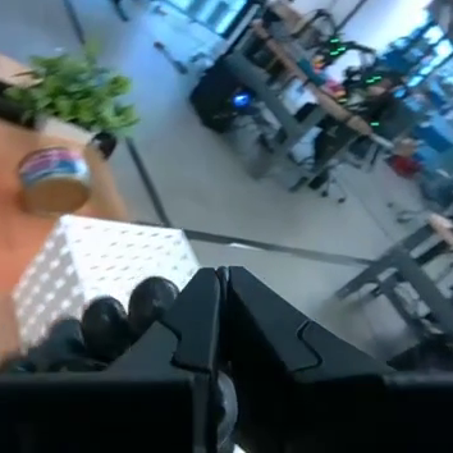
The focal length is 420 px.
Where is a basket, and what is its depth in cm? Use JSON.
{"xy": [108, 269], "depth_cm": 44.0}
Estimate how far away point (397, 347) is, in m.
2.984
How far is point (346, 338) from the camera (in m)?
2.648
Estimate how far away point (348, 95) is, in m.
3.543
